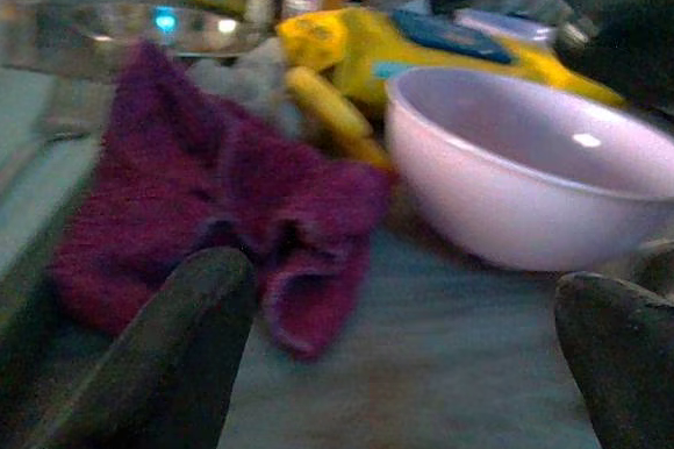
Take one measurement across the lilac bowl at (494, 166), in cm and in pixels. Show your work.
True span ≈ 11.6 cm
Edges: (387, 132), (666, 221)
Span in pixels = √((666 − 387)² + (221 − 132)²) = 293 px
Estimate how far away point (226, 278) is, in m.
0.083
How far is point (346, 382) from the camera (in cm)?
15.2
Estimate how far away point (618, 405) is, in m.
0.077
